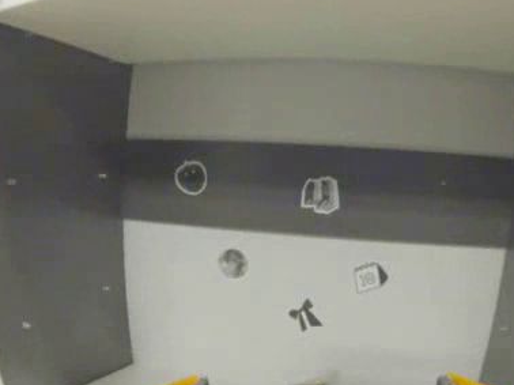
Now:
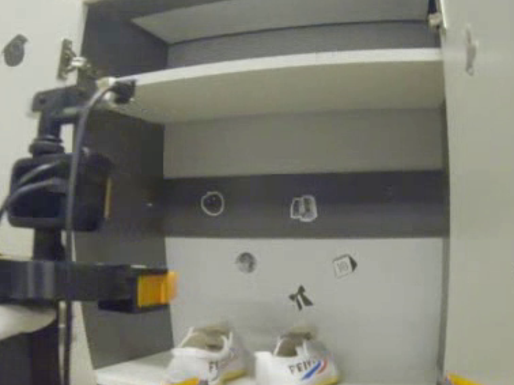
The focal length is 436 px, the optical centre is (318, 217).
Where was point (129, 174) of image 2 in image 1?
[76, 131]
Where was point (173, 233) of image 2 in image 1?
[133, 214]
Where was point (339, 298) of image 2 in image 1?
[359, 321]
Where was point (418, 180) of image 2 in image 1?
[481, 169]
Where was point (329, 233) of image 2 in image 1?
[353, 231]
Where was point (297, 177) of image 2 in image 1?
[314, 150]
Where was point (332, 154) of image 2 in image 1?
[367, 121]
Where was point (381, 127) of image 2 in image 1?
[439, 89]
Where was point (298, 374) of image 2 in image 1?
out of view
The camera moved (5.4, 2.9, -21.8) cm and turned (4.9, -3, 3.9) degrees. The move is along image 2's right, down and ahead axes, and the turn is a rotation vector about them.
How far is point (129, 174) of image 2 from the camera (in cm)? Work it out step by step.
Same point in image 1: (76, 131)
Lens distortion: too large to triangulate
Depth by eye ≈ 66.7 cm
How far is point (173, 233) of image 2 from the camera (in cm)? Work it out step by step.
Same point in image 1: (133, 214)
Lens distortion: too large to triangulate
Depth by eye ≈ 78.2 cm
